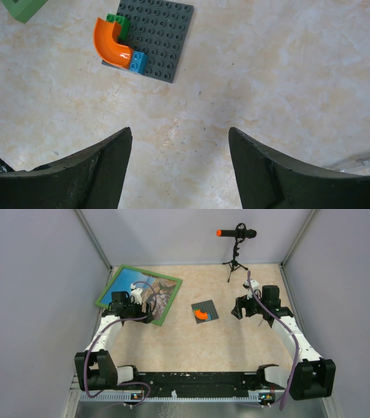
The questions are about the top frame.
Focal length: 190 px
After going 6 cm forward, am I still short of the blue brick seen at (x=138, y=62)?
Yes.
Is it a move to the right to line the TCP up with the blue brick seen at (x=138, y=62)?
No.
Does the extended centerline of the gripper come within 2 cm of the small grey studded baseplate seen at (x=168, y=35)?
No.
